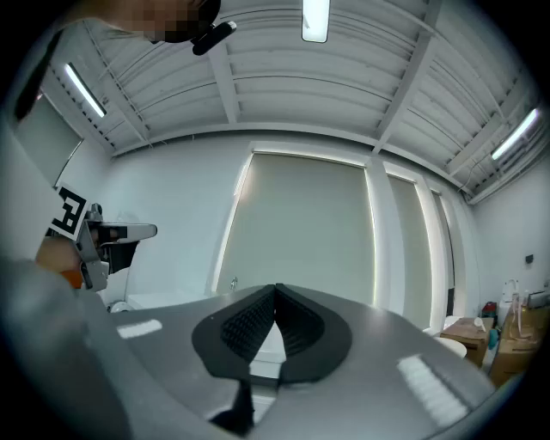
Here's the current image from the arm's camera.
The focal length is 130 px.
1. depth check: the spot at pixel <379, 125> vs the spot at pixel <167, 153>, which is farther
The spot at pixel <167, 153>
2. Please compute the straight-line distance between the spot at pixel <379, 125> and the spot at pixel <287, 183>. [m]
~1.53 m
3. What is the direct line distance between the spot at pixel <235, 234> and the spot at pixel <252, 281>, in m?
~0.48 m
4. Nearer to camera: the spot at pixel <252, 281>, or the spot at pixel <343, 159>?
The spot at pixel <252, 281>
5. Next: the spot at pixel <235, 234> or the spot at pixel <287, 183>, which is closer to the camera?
The spot at pixel <235, 234>
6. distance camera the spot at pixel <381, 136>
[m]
~1.21 m
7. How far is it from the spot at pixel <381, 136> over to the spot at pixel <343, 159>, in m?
~0.61 m
